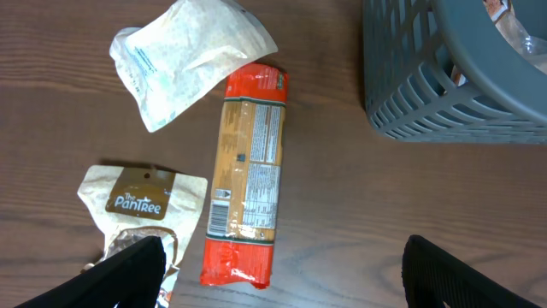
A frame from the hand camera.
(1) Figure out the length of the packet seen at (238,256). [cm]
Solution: Approximately 27.9 centimeters.
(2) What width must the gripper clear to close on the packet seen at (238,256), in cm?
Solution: Approximately 8.4 centimeters.
